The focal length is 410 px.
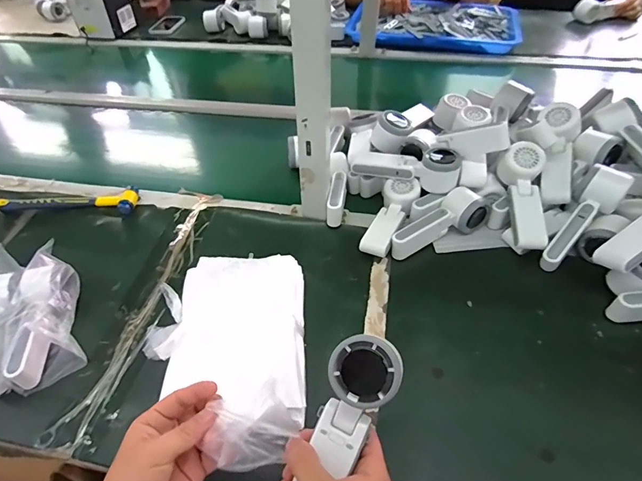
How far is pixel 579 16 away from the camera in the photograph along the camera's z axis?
4.180 ft

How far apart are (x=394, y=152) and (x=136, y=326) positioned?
0.48 m

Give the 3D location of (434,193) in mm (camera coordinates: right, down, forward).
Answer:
(178, -73, 652)

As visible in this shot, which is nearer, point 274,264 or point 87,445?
point 87,445

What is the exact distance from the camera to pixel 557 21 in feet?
4.30

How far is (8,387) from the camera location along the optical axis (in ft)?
1.51

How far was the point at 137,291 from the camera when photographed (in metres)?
0.58

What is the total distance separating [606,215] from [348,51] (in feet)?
2.66

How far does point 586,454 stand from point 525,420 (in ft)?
0.19

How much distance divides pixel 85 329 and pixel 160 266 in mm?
132

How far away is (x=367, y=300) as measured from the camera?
0.56m

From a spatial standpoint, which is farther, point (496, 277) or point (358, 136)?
point (358, 136)

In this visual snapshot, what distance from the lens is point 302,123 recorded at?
1.789 ft

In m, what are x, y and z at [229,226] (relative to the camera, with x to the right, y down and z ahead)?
(-0.149, -0.022, 0.654)

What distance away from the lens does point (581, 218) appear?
0.58 metres

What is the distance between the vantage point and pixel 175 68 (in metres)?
1.74

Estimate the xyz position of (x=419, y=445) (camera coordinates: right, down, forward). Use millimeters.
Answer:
(105, 221, 433)

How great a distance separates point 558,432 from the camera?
43.6 cm

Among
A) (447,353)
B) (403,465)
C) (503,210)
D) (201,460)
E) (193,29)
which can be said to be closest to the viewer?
(201,460)

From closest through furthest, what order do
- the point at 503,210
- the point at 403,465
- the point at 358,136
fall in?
1. the point at 403,465
2. the point at 503,210
3. the point at 358,136

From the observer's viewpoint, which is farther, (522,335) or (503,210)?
(503,210)

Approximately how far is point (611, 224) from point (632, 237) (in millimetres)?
40

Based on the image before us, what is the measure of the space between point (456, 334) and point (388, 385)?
242mm
